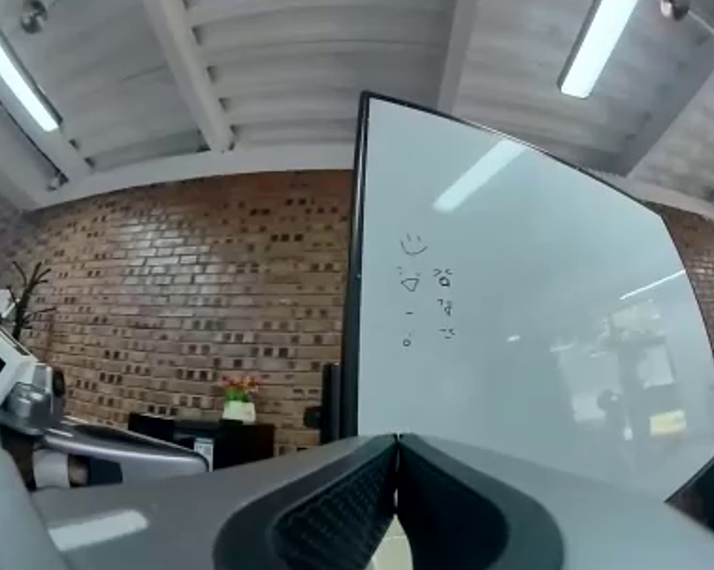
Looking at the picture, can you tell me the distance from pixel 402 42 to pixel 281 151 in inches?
35.19

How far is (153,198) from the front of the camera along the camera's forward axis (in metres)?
1.55

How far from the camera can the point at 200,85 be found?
1.29m

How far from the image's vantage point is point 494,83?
1.26 metres

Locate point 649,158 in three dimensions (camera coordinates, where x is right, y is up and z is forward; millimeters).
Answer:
(1940, 916, 1250)

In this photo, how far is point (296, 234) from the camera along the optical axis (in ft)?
4.49

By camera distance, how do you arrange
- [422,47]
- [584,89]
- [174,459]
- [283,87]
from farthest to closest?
[283,87], [422,47], [584,89], [174,459]

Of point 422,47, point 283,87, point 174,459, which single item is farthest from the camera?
point 283,87

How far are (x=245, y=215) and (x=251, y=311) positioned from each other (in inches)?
20.74

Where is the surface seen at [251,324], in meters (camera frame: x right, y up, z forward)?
(-0.448, -0.163, 1.191)

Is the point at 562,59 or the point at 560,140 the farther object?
the point at 560,140

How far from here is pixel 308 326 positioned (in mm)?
1176

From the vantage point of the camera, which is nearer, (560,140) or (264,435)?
(264,435)

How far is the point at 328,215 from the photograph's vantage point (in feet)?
4.60

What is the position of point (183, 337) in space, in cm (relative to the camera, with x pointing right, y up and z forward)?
(-76.4, -22.1, 117.5)

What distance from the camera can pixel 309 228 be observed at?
4.513ft

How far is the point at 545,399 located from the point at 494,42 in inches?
63.45

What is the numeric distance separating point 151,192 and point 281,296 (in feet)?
3.85

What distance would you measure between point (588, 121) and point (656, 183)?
0.87 metres

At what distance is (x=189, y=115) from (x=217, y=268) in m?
1.10

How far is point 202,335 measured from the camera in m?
1.18

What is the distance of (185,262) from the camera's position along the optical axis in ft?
4.38
